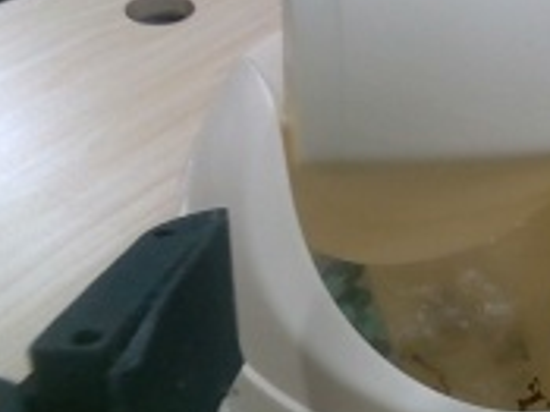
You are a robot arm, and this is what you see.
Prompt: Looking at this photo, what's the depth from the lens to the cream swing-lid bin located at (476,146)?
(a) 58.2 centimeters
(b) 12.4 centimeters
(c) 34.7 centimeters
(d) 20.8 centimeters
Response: b

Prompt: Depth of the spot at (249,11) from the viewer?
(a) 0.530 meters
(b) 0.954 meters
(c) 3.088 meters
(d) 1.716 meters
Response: a

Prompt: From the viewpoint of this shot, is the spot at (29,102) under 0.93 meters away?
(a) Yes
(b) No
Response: a

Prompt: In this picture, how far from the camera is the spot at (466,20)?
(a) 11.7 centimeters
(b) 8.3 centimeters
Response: a

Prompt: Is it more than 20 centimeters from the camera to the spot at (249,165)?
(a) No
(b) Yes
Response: a

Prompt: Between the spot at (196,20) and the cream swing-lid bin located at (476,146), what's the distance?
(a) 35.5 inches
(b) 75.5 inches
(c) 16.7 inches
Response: c

